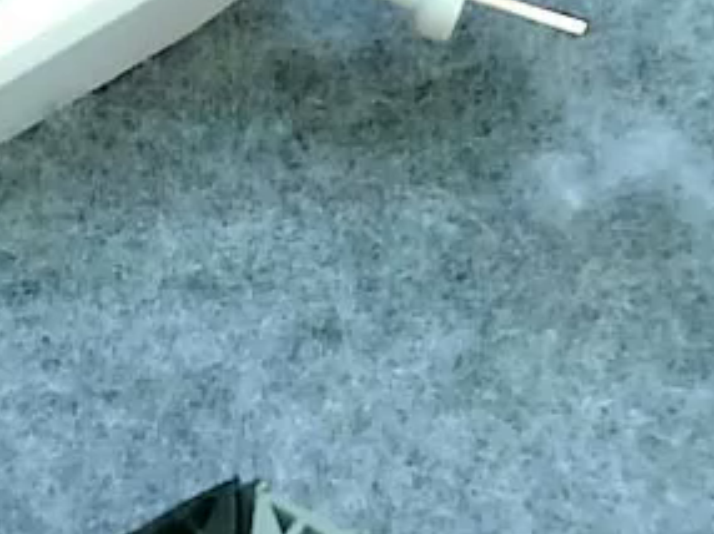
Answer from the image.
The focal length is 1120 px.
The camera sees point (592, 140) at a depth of 5.4 inches.
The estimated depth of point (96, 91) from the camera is 5.4 inches.
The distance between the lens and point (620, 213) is 5.3 inches.
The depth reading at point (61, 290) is 5.2 inches.
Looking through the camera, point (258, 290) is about 5.2 inches away.
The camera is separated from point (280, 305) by 5.2 inches.
